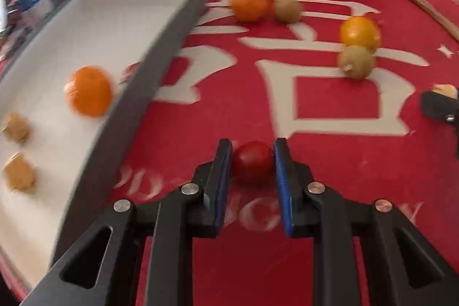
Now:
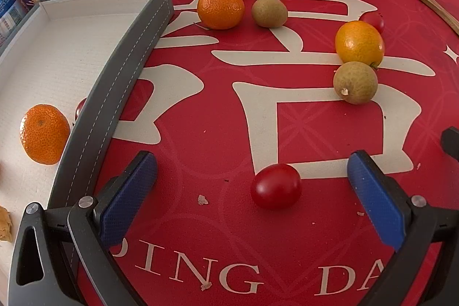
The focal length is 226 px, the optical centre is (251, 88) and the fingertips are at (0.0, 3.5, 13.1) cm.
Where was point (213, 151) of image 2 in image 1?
[241, 109]
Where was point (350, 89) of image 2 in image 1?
[351, 65]
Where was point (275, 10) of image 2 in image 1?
[292, 9]
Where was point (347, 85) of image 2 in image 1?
[349, 62]
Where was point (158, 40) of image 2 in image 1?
[193, 28]
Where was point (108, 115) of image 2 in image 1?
[152, 81]
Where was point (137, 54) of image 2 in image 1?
[178, 35]
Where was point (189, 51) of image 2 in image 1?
[220, 37]
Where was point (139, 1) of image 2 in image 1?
out of view
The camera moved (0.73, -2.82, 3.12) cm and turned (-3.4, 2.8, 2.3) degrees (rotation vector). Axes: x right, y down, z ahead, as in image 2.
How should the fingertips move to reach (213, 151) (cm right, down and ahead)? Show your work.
In image 1: (241, 109)
Lens distortion: small
With the camera's turn undone = (241, 109) rotated by (3.4, -2.8, -2.3) degrees = (231, 96)
Shift in y = 96 - 151 = -55 px
Pixels from centre = 96 - 88 = 8 px
Depth = (focal length * move down - pixels from centre * move ahead) / shift = (226 * (-2.82) - 8 * 3.12) / (-55) = (-637.32 - 24.96) / (-55) = -662.28 / (-55) = 12.0 cm
Right of the camera = (x - centre x) * depth / focal length = (213 - 251) * 12.0 / 226 = -2.0 cm
Down from the camera = (y - centre y) * depth / focal length = (151 - 88) * 12.0 / 226 = 3.3 cm
Offset = (right, down, depth) - fingertips = (-2.0, 3.3, 12.0) - (0.0, 3.5, 13.1) = (-2.0, -0.2, -1.1) cm
Would closing now pinch that exact spot? maybe
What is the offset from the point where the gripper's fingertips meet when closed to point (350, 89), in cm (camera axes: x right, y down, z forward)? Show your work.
In image 1: (351, 65)
Lens distortion: small
With the camera's turn undone = (351, 65) rotated by (3.4, -2.8, -2.3) degrees = (338, 48)
Shift in y = 48 - 89 = -41 px
Pixels from centre = 48 - 88 = -40 px
Depth = (focal length * move down - pixels from centre * move ahead) / shift = (226 * (-2.82) - (-40) * 3.12) / (-41) = (-637.32 - (-124.8)) / (-41) = -512.52 / (-41) = 12.5 cm
Right of the camera: about 5.9 cm
Down from the camera: about 0.0 cm
Offset = (right, down, depth) - fingertips = (5.9, 0.0, 12.5) - (0.0, 3.5, 13.1) = (5.9, -3.5, -0.6) cm
Would closing now pinch that exact spot? no
